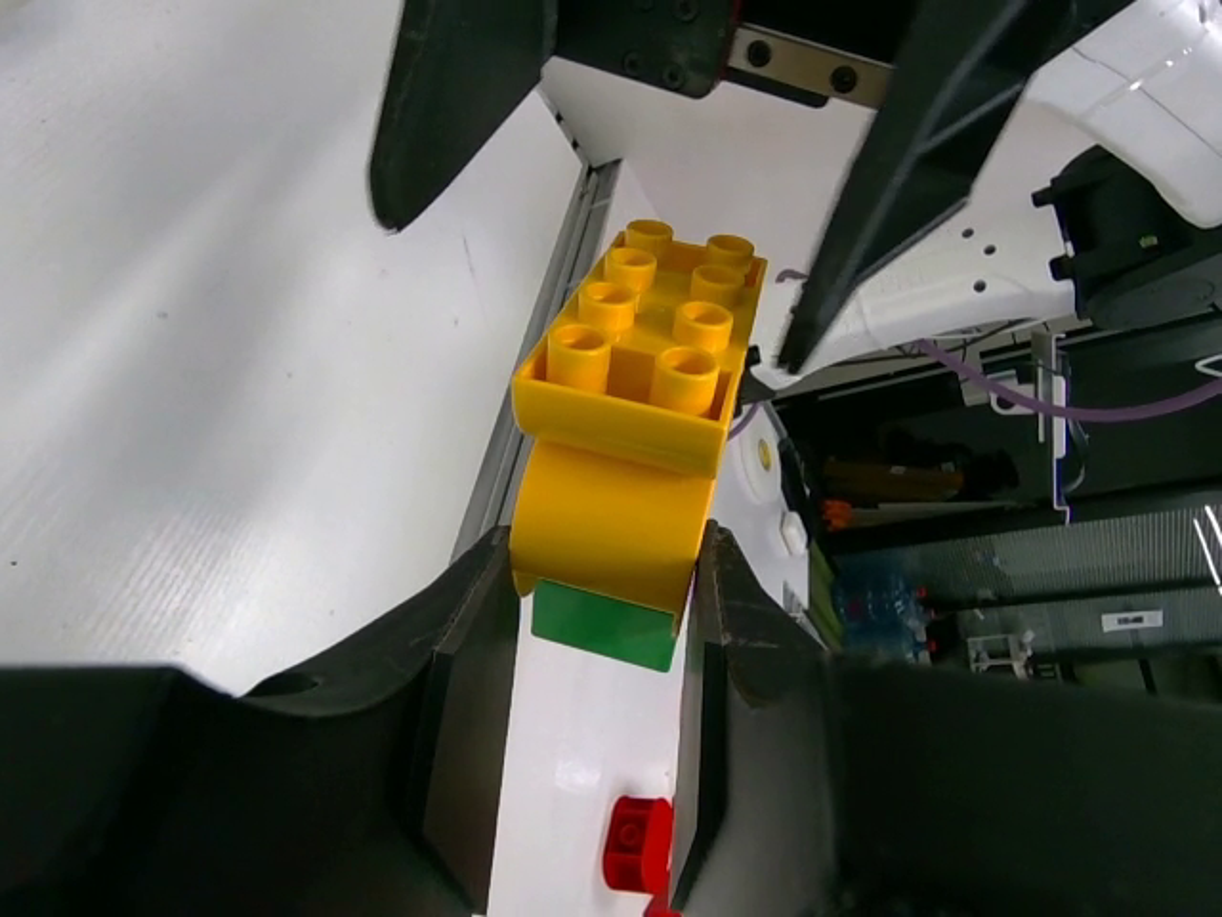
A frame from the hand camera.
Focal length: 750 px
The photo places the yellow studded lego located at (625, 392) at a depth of 0.116 m.
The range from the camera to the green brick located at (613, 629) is 0.137 m.
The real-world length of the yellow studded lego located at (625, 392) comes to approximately 0.067 m.
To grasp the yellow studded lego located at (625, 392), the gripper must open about 0.031 m.
